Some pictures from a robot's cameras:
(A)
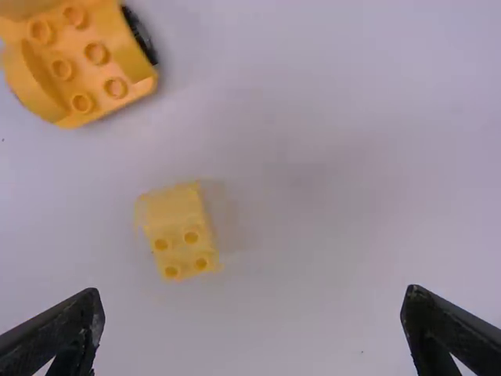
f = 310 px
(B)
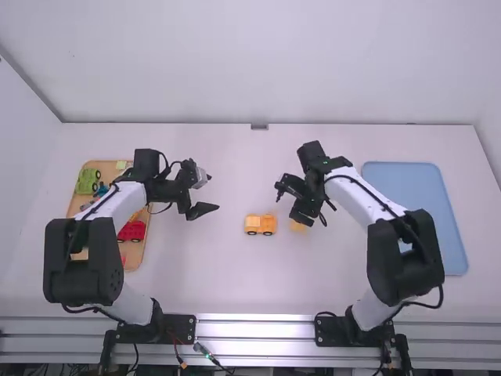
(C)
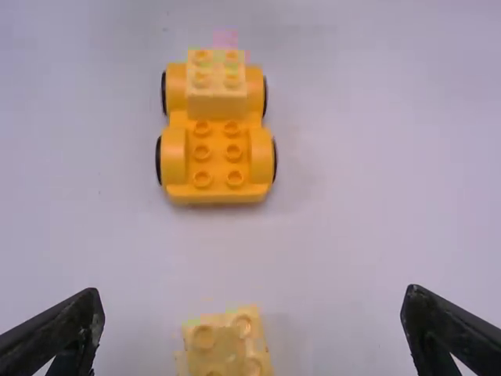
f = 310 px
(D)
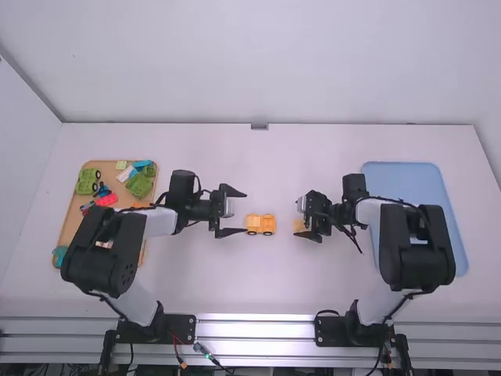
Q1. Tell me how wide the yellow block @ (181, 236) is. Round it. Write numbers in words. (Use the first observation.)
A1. three centimetres

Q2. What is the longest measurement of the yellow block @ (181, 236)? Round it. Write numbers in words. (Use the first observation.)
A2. five centimetres

